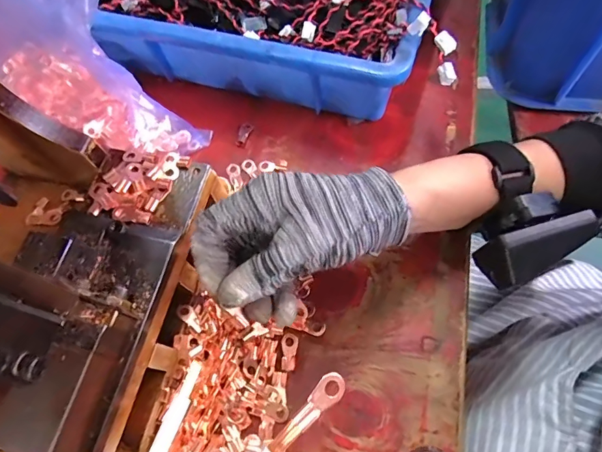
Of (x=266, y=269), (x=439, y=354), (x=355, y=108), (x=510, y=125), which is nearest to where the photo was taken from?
(x=266, y=269)

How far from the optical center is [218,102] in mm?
399

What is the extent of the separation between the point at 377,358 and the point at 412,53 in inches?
8.52

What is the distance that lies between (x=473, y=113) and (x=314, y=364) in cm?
25.0

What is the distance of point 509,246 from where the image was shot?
0.767ft

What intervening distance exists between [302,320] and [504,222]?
14.9 centimetres

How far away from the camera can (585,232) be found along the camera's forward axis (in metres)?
0.24

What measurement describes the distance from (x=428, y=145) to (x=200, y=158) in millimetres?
199

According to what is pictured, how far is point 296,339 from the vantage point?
11.71 inches

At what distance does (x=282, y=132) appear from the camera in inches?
14.74

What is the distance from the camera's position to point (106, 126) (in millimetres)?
352

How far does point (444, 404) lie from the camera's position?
0.27 metres

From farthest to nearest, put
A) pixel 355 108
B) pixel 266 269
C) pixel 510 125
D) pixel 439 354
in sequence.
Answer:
pixel 510 125 → pixel 355 108 → pixel 439 354 → pixel 266 269

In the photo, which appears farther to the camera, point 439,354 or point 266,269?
point 439,354

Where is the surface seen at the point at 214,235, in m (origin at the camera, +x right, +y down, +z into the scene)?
(-0.050, 0.005, 0.241)

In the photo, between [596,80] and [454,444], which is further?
[596,80]

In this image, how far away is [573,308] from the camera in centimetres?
42.1

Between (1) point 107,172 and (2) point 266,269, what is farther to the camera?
(1) point 107,172

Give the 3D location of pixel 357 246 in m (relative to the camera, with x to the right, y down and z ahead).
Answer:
(0.032, 0.011, 0.232)

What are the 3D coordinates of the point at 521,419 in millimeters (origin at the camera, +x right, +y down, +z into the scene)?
(169, 149, 321)

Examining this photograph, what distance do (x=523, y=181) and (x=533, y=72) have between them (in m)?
0.20

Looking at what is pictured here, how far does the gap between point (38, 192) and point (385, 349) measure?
315 mm

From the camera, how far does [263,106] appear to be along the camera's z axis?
1.274 ft
